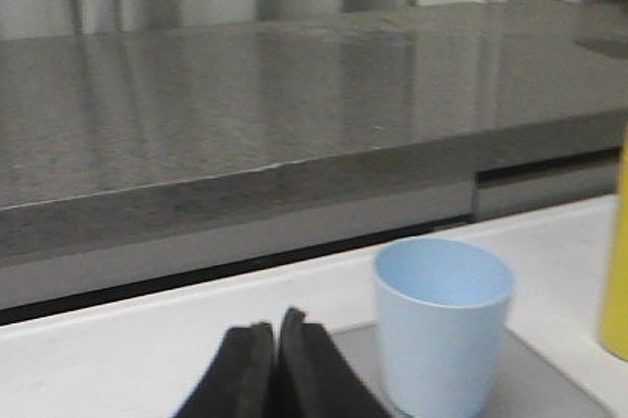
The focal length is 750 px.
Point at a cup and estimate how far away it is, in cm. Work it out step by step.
Location: (444, 292)
Endpoints: (412, 415), (451, 240)
Apparent size = √((451 − 412)² + (415 − 240)²) = 179 px
Physical size ≈ 10.1 cm
Distance from the camera = focal length × physical size ÷ apparent size = 750 × 10.1 ÷ 179 = 42.3 cm
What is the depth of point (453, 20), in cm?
123.1
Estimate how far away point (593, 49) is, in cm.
101.0
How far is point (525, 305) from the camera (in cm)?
59.6
